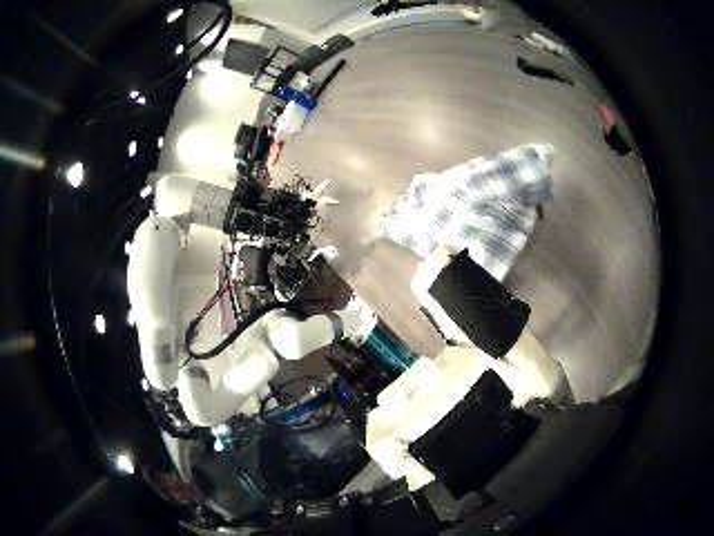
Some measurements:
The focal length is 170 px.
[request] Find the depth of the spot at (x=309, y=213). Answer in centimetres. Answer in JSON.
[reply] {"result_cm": 30.2}
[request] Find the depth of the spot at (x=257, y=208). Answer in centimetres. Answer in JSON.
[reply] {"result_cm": 24.6}
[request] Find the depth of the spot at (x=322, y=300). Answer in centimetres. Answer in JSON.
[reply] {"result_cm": 178.2}
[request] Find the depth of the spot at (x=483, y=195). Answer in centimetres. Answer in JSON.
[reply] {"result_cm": 25.1}
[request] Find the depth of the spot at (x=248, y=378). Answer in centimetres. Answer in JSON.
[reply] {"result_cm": 31.0}
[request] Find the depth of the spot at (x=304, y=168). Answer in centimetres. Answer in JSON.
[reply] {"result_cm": 74.2}
